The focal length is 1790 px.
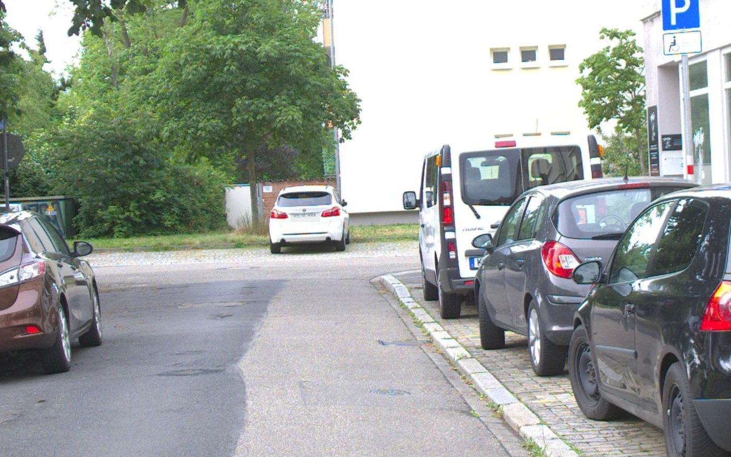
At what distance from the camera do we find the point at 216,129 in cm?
4684

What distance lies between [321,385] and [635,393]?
8.79 feet

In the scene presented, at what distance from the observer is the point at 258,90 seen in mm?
46954

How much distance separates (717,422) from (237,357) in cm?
818

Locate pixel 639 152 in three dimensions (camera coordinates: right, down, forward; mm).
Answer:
(8619, -2385, 56656)

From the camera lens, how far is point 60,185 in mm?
57693

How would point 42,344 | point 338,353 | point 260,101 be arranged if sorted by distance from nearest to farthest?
point 42,344 → point 338,353 → point 260,101

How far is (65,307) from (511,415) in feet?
15.6

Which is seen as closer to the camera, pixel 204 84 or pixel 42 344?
pixel 42 344

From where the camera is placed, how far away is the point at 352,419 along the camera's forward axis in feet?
38.5

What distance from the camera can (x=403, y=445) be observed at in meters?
10.6

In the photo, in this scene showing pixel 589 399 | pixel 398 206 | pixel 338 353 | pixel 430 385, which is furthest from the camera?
pixel 398 206

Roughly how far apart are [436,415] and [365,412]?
0.49 meters

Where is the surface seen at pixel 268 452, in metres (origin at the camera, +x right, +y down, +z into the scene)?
(-0.55, 1.27, 10.25)

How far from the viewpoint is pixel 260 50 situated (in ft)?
152

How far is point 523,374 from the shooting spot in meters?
14.3

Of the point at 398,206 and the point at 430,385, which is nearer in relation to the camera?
the point at 430,385

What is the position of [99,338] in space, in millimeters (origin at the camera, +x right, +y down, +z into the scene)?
(-2675, 1106, 18011)

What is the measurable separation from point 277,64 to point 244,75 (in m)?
2.06

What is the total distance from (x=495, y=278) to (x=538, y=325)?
199 centimetres

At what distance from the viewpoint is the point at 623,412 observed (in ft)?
36.0

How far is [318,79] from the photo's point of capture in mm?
46849

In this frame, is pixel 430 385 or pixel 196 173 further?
pixel 196 173
